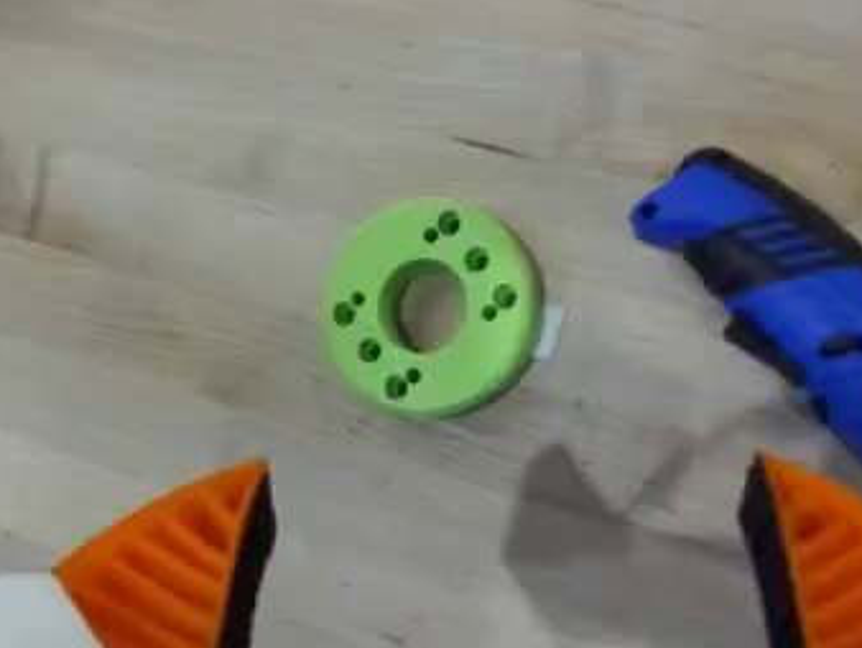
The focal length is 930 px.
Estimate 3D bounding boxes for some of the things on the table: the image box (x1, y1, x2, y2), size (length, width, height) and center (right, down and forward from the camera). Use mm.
green plastic ring: [321, 196, 541, 416]; [89, 86, 21]; [3, -5, 389] mm

